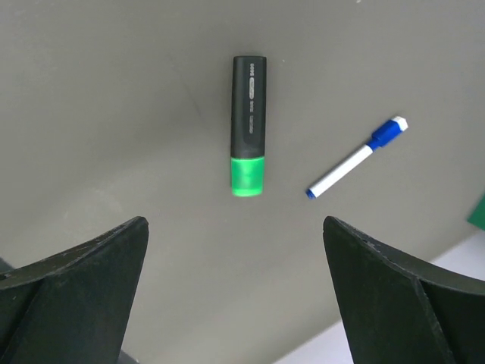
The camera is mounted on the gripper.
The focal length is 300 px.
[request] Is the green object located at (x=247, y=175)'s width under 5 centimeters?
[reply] Yes.
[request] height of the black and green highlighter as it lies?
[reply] 1.8 centimeters.
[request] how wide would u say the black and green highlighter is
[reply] 2.5 centimeters.
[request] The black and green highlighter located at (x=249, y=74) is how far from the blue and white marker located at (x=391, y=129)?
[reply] 14.7 centimeters.
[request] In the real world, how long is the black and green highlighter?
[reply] 10.5 centimeters.
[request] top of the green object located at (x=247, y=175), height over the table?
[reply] 1.8 centimeters.
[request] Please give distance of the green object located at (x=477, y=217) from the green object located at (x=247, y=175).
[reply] 33.2 centimeters.
